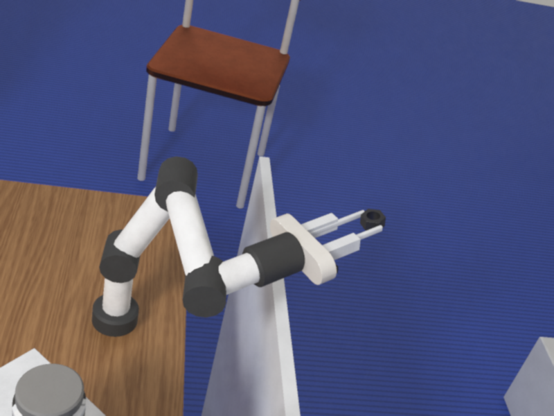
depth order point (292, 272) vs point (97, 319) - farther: point (97, 319)
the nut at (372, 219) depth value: 1.11 meters
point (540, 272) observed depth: 2.77 meters
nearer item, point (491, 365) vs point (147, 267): point (147, 267)
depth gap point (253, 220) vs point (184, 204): 0.44 meters
